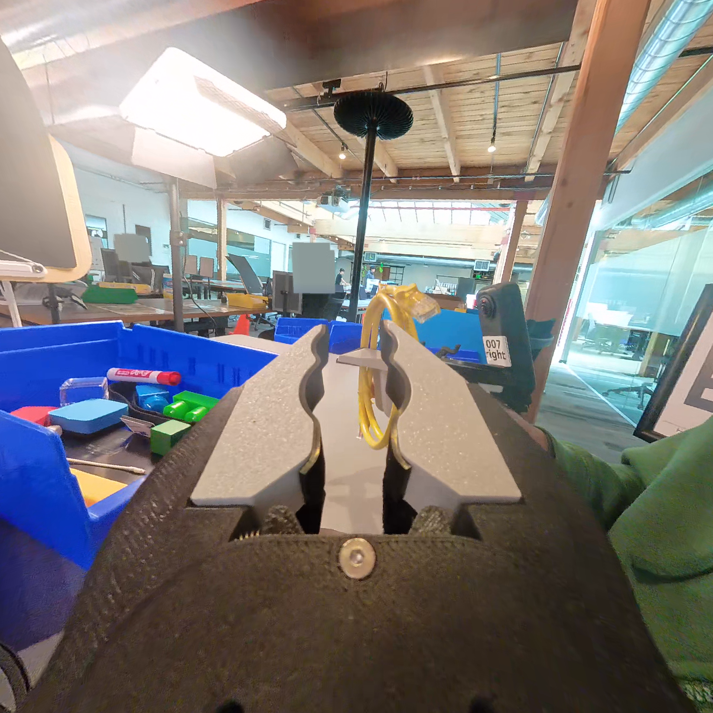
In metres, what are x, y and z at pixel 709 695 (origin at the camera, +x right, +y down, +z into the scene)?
(0.168, 0.161, 0.142)

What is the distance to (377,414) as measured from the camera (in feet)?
1.493

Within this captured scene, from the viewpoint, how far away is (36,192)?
0.444 meters

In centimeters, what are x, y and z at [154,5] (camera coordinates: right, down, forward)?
(-130.3, -226.5, 193.2)

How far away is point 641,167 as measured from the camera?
12.511ft

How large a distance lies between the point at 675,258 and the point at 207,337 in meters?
4.748

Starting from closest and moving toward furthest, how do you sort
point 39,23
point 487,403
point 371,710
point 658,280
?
point 371,710, point 487,403, point 39,23, point 658,280

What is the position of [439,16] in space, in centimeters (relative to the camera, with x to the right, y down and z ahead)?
(47.3, -192.7, 169.7)

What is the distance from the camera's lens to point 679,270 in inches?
122.41

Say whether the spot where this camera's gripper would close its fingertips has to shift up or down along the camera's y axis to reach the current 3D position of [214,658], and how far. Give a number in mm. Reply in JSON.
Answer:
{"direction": "down", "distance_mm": 57}

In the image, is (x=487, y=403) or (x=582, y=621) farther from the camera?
(x=487, y=403)

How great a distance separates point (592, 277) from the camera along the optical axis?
15.860 feet

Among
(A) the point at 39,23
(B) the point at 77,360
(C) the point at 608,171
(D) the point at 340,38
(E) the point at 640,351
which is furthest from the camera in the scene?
(C) the point at 608,171

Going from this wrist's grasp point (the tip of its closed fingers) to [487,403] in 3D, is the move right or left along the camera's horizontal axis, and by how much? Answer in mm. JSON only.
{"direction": "right", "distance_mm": 38}

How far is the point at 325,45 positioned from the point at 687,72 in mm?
3600

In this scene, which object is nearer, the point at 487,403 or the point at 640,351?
the point at 487,403

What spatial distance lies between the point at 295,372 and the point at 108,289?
2.423 metres

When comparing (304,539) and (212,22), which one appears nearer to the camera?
(304,539)

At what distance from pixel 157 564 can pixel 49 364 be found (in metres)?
0.446

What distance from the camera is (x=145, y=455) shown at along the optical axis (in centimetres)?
29.3

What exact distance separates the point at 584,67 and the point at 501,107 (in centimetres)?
301.0

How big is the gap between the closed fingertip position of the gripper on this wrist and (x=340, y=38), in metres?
2.672

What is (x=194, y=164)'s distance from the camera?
0.706 meters

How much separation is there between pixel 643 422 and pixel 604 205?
5.872 meters

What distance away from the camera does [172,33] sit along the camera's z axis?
239.2 centimetres

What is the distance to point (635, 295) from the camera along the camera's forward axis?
12.167 ft

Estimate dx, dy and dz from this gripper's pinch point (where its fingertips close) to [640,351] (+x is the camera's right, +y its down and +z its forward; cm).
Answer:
(352.1, -5.0, 356.3)
